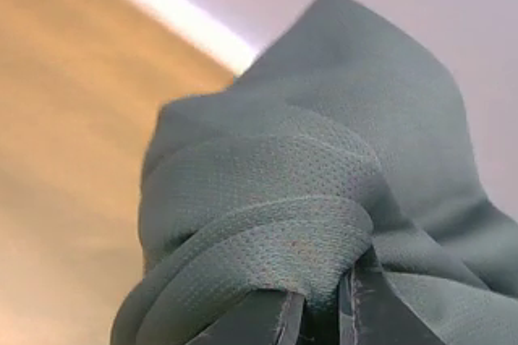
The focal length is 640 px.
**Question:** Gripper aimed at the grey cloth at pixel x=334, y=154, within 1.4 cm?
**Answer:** No.

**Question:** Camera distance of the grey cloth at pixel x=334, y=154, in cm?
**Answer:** About 13.1 cm.

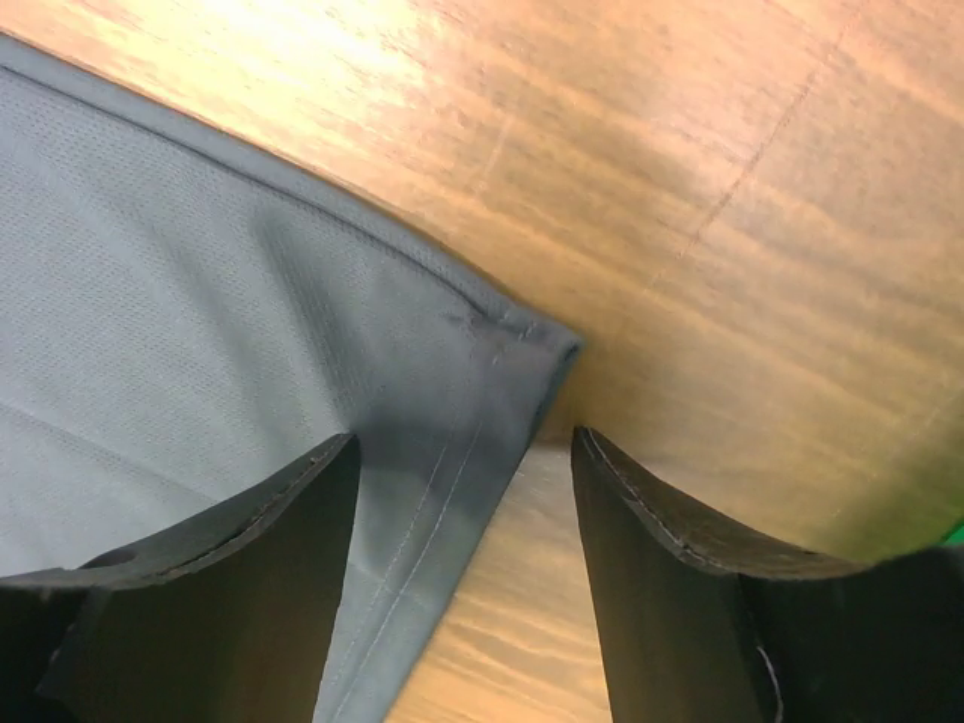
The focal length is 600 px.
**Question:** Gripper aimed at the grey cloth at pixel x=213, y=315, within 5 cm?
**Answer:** No.

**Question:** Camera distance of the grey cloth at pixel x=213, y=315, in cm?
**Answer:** About 15.0 cm.

